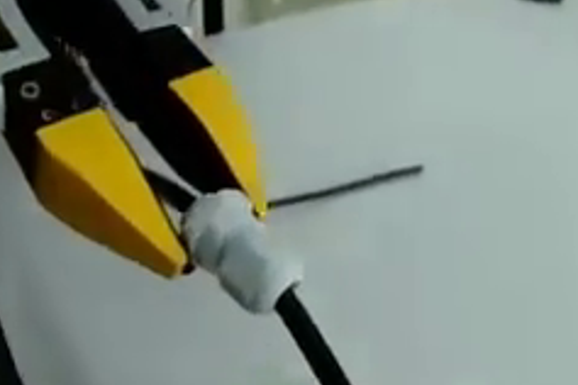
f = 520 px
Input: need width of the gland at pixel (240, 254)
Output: Best guess: 1.7 centimeters.
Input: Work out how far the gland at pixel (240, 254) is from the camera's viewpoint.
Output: It's 11.6 centimeters away.
